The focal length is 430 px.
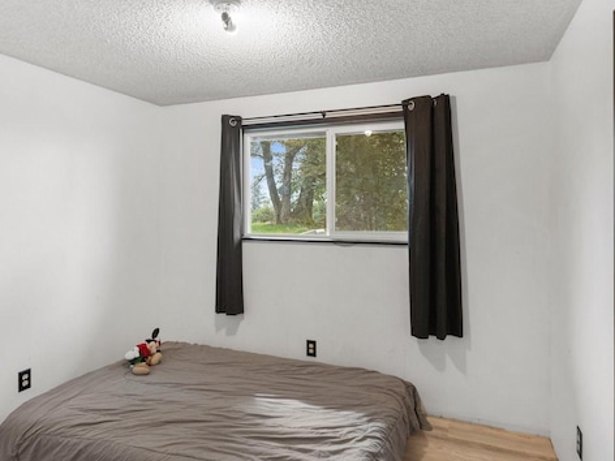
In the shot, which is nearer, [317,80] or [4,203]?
[4,203]

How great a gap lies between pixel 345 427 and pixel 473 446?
0.91 metres

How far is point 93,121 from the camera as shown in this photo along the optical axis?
10.2 ft

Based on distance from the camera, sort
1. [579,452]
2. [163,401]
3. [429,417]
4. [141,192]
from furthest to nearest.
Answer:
[141,192] > [429,417] > [163,401] > [579,452]

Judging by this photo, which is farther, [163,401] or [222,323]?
[222,323]

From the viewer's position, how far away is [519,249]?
281 cm

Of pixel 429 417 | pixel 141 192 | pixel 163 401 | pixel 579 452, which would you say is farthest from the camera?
pixel 141 192

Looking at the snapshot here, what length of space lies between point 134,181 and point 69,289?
1.00 metres

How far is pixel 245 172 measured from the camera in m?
3.61

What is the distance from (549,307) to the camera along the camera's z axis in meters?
2.75

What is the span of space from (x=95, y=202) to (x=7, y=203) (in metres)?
0.66

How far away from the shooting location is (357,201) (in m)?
3.25

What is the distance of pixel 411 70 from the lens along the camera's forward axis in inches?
112

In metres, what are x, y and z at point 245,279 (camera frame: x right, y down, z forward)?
(-0.50, 0.39, 3.51)

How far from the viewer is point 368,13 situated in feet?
6.61

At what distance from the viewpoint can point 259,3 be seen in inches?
74.7

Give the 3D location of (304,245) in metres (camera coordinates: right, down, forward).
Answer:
(-0.03, 0.11, 3.34)

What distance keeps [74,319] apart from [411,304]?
2334 mm

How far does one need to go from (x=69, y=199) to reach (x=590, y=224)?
3.06 meters

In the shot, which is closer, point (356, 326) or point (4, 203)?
point (4, 203)

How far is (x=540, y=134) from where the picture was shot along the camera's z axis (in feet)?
8.98

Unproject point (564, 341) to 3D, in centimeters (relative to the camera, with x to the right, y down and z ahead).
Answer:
(136, 59, 239)

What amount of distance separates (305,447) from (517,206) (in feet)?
6.31
